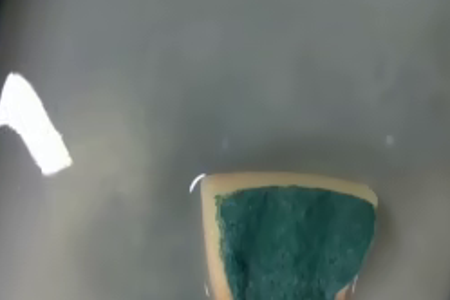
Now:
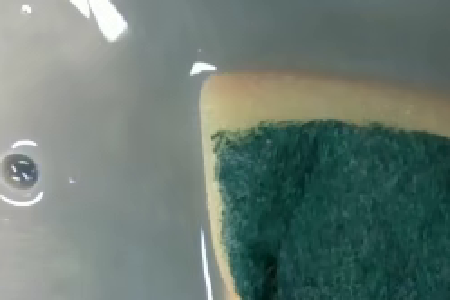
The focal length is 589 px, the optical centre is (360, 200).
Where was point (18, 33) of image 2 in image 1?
[95, 178]
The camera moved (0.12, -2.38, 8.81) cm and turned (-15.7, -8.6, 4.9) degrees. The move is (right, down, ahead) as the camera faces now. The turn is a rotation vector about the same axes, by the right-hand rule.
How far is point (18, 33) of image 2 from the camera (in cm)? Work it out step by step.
Same point in image 1: (95, 178)
Lens distortion: small
With the camera's turn undone = (95, 178) rotated by (15.7, 8.6, -4.9) degrees = (179, 36)
Shift in x = 179 - 18 = 161 px
Pixels from centre = 179 - 360 = -181 px
Depth = (focal length × move right - pixels from centre × move ahead) / shift = (589 × 0.12 - (-181) × 8.81) / 161 = (70.68 - (-1594.61)) / 161 = 1665.29 / 161 = 10.3 cm
